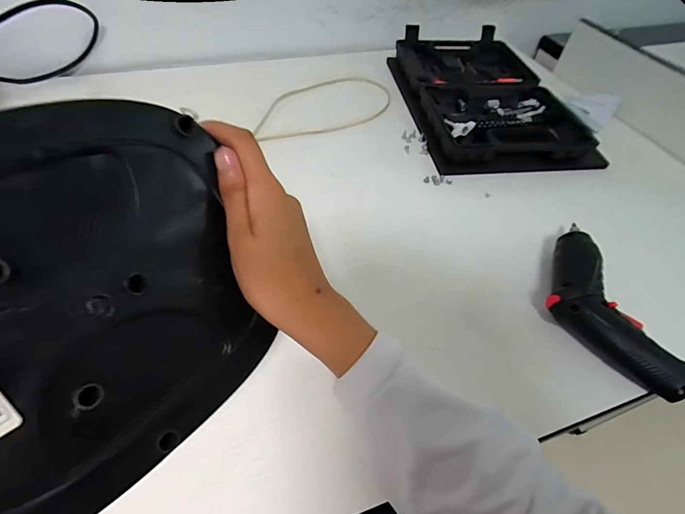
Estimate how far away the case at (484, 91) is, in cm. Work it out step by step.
Edges: (406, 25), (607, 165)
Real size ≈ 39.5 cm
Apparent size = √((607 − 406)² + (165 − 25)²) = 245 px
Focal length ≈ 370 px
Depth = focal length × real size ÷ apparent size = 370 × 39.5 ÷ 245 = 59.7 cm
